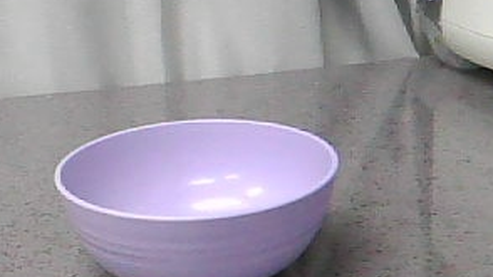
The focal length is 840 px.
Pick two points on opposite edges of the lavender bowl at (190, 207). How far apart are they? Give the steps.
True size ~ 11.5 cm
Endpoints: (66, 207), (327, 207)
Size in the image = 327 - 66 = 261 px
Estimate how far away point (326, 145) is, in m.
0.402
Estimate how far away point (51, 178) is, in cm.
56.3
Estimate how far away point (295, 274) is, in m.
0.407
